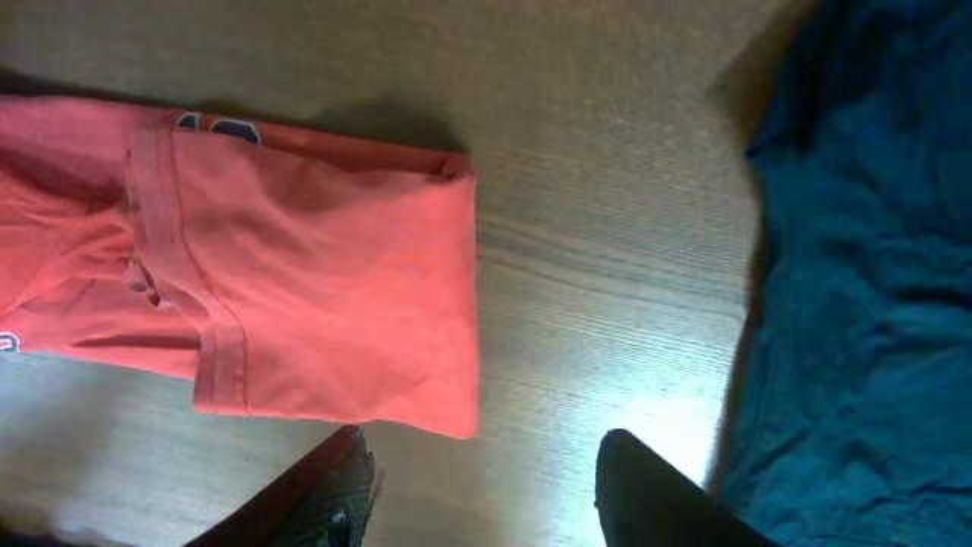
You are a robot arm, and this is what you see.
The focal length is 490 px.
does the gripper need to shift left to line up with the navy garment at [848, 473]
no
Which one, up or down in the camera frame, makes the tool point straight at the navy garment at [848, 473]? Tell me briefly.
The answer is down.
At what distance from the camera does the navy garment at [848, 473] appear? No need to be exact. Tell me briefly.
I'd say 11 in.
